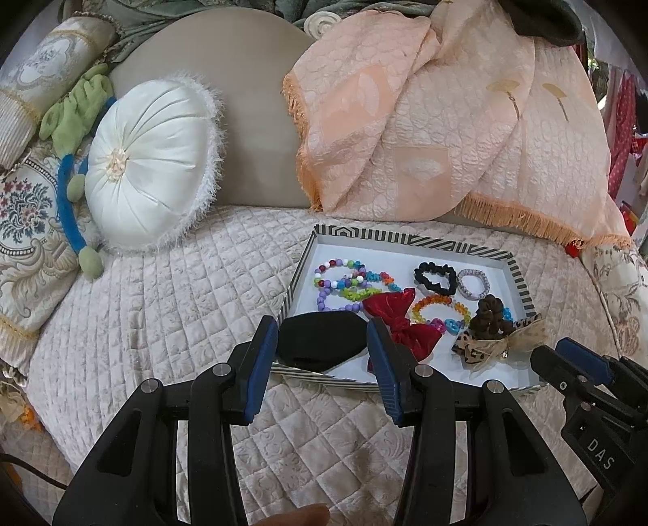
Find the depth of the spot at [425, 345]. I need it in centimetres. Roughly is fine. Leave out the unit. 24
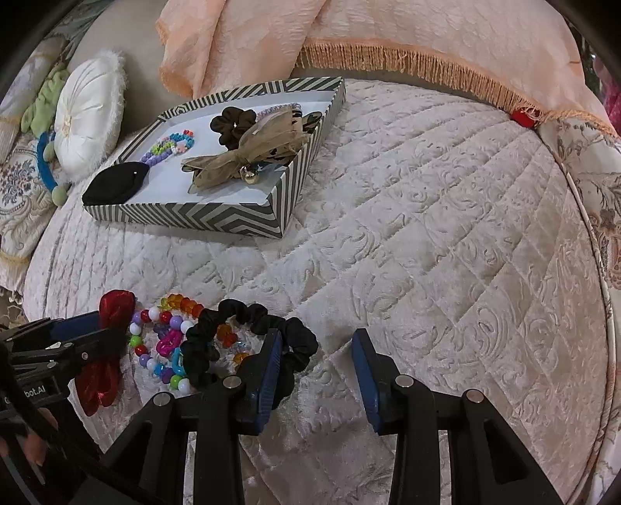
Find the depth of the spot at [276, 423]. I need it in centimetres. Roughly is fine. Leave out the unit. 11
